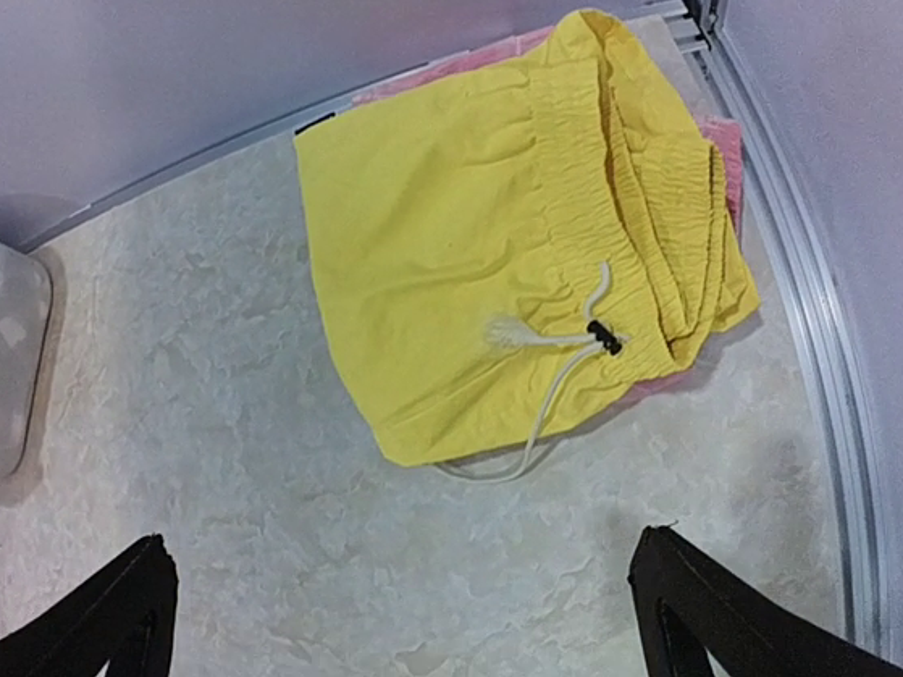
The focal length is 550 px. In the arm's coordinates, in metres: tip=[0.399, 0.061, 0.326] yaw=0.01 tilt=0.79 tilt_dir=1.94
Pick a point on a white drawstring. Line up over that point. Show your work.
White drawstring: at (550, 398)
Where the gripper would land: (550, 474)
Gap right in the picture: about 0.008 m
Gap up in the picture: about 0.050 m
Picture right, in the arm's axes = (cos(yaw), sin(yaw)) = (cos(0.01), sin(0.01)) = (1.000, 0.010)
Picture up, in the arm's axes = (-sin(yaw), cos(yaw)) = (-0.010, 1.000)
Move = gap right * picture right + gap up * picture up = 0.008 * (1.000, 0.010) + 0.050 * (-0.010, 1.000) = (0.007, 0.050) m
Target = tip + move = (0.399, 0.061) + (0.007, 0.050) = (0.406, 0.111) m
Distance to move = sqrt(0.007^2 + 0.050^2) = 0.050 m
Lined up to begin with (within 0.02 m)? 0.050 >= 0.02, so no
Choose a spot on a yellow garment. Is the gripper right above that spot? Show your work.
Yellow garment: at (477, 275)
Where the gripper would land: (550, 474)
Gap right in the picture: about -0.031 m
Gap up in the picture: about 0.130 m
Picture right, in the arm's axes = (cos(yaw), sin(yaw)) = (cos(0.01), sin(0.01)) = (1.000, 0.010)
Picture up, in the arm's axes = (-sin(yaw), cos(yaw)) = (-0.010, 1.000)
Move = gap right * picture right + gap up * picture up = -0.031 * (1.000, 0.010) + 0.130 * (-0.010, 1.000) = (-0.032, 0.130) m
Target = tip + move = (0.399, 0.061) + (-0.032, 0.130) = (0.367, 0.191) m
Distance to move = sqrt((-0.032)^2 + 0.130^2) = 0.134 m
Lined up (within 0.02 m)? 0.134 >= 0.02, so no
